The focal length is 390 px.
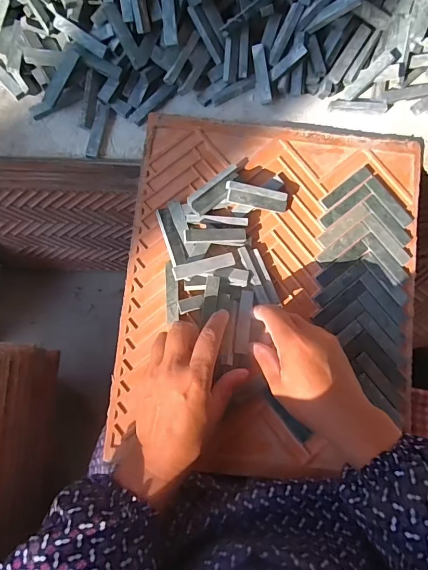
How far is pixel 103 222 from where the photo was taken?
2.162ft

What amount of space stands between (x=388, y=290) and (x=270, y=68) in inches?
10.45

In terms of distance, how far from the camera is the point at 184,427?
31.4cm

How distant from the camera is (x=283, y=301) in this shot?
399 mm

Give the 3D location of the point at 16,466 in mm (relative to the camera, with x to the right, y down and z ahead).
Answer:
(-203, 186, 403)

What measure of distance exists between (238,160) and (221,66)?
0.351 feet

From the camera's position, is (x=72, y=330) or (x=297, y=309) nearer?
(x=297, y=309)

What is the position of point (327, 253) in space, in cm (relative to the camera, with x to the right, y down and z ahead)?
(11.7, -3.3, 40.0)

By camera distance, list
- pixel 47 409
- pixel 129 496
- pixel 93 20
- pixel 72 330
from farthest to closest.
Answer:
pixel 72 330 > pixel 47 409 > pixel 93 20 > pixel 129 496

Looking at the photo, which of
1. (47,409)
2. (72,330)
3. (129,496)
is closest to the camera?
(129,496)

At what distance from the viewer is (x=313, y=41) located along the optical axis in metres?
0.401

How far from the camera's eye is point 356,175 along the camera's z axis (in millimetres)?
405

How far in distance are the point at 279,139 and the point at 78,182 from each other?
1.042ft

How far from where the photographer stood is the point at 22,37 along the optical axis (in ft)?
1.267

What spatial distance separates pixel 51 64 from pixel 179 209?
0.668 feet

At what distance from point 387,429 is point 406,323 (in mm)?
127

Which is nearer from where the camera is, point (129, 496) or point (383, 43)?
point (129, 496)

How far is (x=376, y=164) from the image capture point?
16.12 inches

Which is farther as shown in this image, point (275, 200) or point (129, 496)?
point (275, 200)

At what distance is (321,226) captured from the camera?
402mm

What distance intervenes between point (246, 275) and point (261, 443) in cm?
16.3

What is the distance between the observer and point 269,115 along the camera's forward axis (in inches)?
16.76

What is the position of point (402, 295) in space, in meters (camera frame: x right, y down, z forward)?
(0.190, 0.010, 0.397)
